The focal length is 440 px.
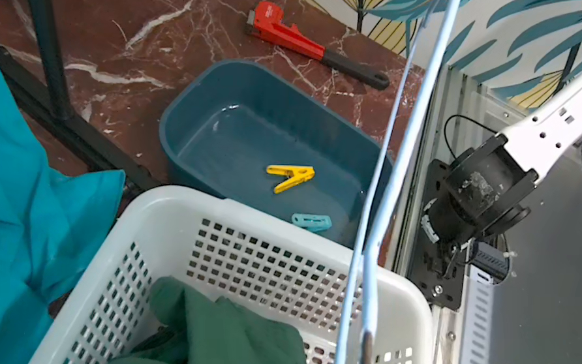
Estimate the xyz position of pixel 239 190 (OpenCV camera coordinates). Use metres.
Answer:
(-0.053, 0.009, 0.501)

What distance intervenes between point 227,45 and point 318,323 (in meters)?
0.37

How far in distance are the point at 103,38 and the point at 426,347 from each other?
490 millimetres

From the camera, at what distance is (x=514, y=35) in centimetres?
65.9

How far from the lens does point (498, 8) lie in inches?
25.11

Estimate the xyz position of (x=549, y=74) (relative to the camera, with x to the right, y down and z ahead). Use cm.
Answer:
(43.4, -16.9, 67.9)

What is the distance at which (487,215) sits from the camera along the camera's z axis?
43.1 centimetres

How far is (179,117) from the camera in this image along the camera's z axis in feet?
1.56

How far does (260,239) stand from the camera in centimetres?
37.5

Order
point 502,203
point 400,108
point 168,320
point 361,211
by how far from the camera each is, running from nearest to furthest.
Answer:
point 168,320, point 502,203, point 361,211, point 400,108

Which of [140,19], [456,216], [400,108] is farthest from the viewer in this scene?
[400,108]

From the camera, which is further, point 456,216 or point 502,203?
point 456,216

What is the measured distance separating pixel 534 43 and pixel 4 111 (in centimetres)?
69.0

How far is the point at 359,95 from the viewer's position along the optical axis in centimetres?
64.2

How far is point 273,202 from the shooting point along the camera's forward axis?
50.6 centimetres

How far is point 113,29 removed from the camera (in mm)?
574

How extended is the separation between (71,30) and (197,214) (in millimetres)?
319

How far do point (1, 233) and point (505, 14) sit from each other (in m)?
0.68

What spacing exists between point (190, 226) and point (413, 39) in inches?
20.59

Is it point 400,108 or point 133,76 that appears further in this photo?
point 400,108

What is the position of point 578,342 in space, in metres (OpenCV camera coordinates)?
(0.371, 0.193, 0.515)

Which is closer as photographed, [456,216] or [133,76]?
[456,216]

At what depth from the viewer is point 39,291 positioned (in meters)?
0.39
